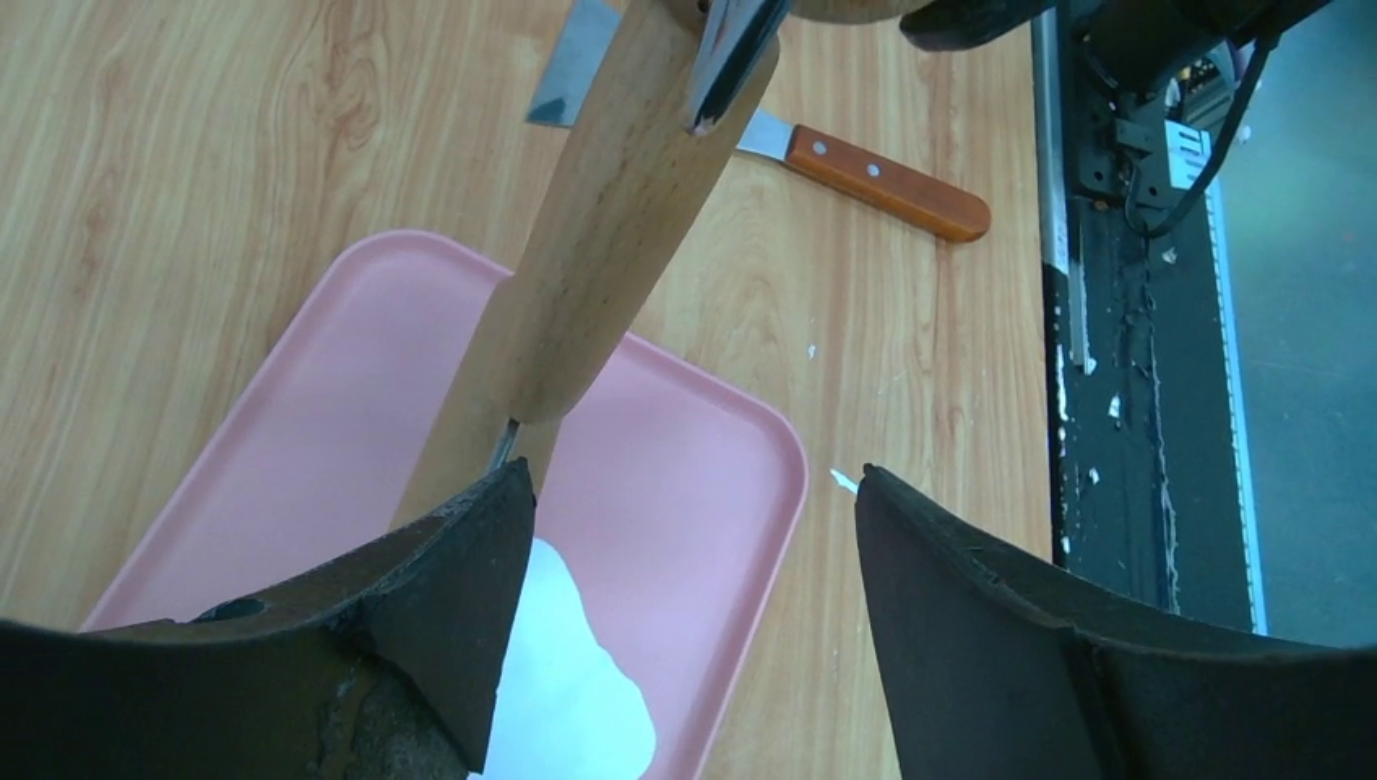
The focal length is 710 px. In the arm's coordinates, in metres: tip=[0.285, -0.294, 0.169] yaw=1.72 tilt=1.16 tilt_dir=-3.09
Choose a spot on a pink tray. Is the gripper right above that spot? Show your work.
Pink tray: at (676, 486)
Where the gripper would land: (615, 530)
Error right in the picture ≈ 0.026 m
Error up in the picture ≈ 0.019 m
Picture right, in the arm's axes = (cos(yaw), sin(yaw)) = (cos(1.72), sin(1.72)) = (-0.149, 0.989)
Picture up, in the arm's axes = (-sin(yaw), cos(yaw)) = (-0.989, -0.149)
Move = error right × picture right + error up × picture up = 0.026 × (-0.149, 0.989) + 0.019 × (-0.989, -0.149) = (-0.023, 0.023) m
Target = tip + move = (0.285, -0.294) + (-0.023, 0.023) = (0.262, -0.271) m
Distance to move = √((-0.023)² + 0.023²) = 0.033 m
Lined up (within 0.02 m)? 0.033 ≥ 0.02, so no
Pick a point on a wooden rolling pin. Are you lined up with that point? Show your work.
Wooden rolling pin: at (638, 171)
Where the gripper would land: (615, 530)
Error right in the picture ≈ -0.018 m (as if seen from straight overhead; perspective puts the point's pixel right of the landing spot)
Error up in the picture ≈ 0.046 m
Picture right, in the arm's axes = (cos(yaw), sin(yaw)) = (cos(1.72), sin(1.72)) = (-0.149, 0.989)
Picture up, in the arm's axes = (-sin(yaw), cos(yaw)) = (-0.989, -0.149)
Move = error right × picture right + error up × picture up = -0.018 × (-0.149, 0.989) + 0.046 × (-0.989, -0.149) = (-0.043, -0.025) m
Target = tip + move = (0.285, -0.294) + (-0.043, -0.025) = (0.242, -0.319) m
Distance to move = √((-0.043)² + (-0.025)²) = 0.050 m
Lined up (within 0.02 m)? 0.050 ≥ 0.02, so no
